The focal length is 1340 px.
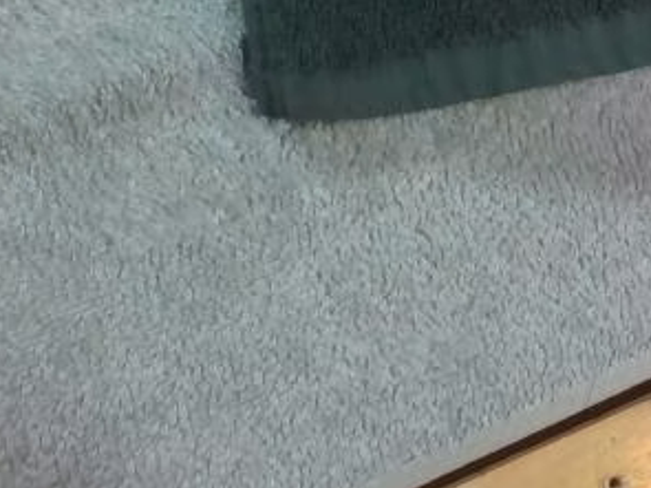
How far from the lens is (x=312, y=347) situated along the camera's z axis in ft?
0.990

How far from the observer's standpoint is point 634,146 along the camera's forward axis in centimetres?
33.3

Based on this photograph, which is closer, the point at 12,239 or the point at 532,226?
the point at 12,239

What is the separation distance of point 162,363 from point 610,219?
0.117m

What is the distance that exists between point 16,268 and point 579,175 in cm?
13.6

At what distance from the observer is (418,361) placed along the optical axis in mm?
311

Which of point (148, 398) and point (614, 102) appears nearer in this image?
point (148, 398)

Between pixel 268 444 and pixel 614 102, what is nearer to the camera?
pixel 268 444

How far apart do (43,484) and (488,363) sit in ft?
0.348

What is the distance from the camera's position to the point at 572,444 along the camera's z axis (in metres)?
0.322

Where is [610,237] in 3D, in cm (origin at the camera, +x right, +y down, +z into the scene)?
(7.0, -0.2, 32.9)

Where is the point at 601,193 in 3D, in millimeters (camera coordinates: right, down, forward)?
(68, -12, 329)

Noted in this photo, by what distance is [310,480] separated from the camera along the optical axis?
11.86 inches

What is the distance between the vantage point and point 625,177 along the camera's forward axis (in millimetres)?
332

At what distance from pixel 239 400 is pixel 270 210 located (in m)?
0.043

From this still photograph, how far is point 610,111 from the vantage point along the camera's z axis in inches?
13.02

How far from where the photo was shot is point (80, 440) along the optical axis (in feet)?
0.931

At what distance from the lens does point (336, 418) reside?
30.4 cm

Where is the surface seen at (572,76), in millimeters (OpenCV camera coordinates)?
(56, -38, 306)

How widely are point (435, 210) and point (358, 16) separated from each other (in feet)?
0.159

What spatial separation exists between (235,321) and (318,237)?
0.089 ft
